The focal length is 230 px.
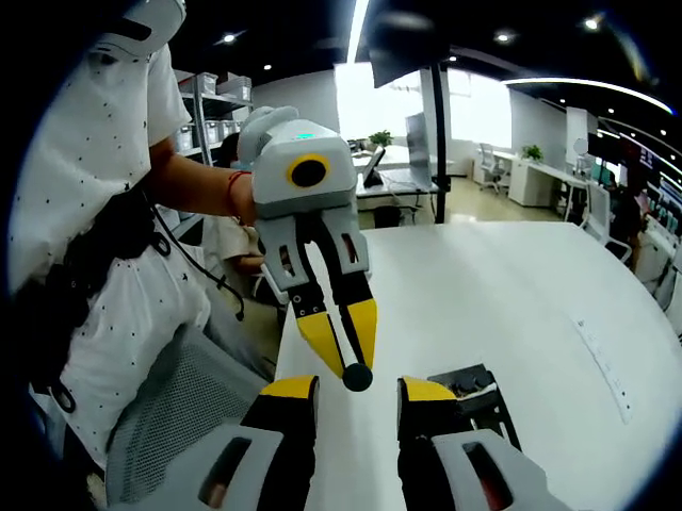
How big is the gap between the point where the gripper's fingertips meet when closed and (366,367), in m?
0.01

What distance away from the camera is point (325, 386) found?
291 millimetres

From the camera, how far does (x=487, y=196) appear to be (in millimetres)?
3006

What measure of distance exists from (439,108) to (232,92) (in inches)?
99.77

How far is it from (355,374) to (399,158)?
2474 millimetres

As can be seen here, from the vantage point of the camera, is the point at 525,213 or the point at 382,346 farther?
the point at 525,213

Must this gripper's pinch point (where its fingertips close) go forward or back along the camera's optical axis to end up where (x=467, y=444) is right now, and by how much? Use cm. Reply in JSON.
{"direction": "back", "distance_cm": 8.1}

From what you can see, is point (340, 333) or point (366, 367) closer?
point (366, 367)

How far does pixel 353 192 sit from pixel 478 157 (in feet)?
14.06

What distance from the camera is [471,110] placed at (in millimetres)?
3073

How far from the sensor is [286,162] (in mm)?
125

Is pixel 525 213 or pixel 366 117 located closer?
pixel 525 213

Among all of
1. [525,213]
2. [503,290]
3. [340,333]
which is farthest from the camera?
[525,213]

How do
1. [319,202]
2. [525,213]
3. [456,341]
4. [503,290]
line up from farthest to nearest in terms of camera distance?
1. [525,213]
2. [503,290]
3. [456,341]
4. [319,202]

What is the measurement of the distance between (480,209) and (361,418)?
9.931 feet

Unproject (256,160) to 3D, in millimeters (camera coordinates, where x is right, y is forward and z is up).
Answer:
(-66, 135, 76)

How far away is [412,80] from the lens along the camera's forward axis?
9.743 ft

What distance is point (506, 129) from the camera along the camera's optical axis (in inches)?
122.29

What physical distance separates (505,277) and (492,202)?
3040 millimetres

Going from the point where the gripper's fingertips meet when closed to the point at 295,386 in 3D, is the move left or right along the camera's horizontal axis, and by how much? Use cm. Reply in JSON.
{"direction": "left", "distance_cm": 2.9}

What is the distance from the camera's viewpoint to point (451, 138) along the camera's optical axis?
3478 millimetres

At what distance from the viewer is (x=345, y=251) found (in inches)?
6.69

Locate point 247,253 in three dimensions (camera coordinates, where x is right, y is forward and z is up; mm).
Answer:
(-434, 886, 66)

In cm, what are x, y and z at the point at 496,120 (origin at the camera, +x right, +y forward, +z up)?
(288.2, 306.9, 295.6)

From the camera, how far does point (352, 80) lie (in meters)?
3.06

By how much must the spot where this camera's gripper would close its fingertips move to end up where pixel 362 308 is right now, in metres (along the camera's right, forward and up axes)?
(0.004, 0.029, 0.035)

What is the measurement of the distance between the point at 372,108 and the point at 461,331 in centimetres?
430.7
